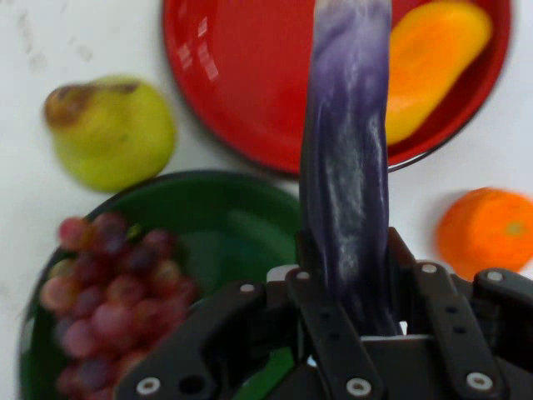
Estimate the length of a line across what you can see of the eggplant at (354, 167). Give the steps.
Real size ≈ 3.0 cm
Endpoints: (301, 169), (386, 167)
Size in the image = √((386 − 301)² + (169 − 167)²) = 85 px
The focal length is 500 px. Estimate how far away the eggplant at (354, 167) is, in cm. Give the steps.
Distance = focal length × real size ÷ size in the image = 500 × 3.0 ÷ 85 = 17.6 cm
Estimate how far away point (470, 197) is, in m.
0.33
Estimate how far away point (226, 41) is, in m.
0.37
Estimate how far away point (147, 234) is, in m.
0.34
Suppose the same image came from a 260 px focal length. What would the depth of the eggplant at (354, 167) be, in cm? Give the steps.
Distance = focal length × real size ÷ size in the image = 260 × 3.0 ÷ 85 = 9.2 cm
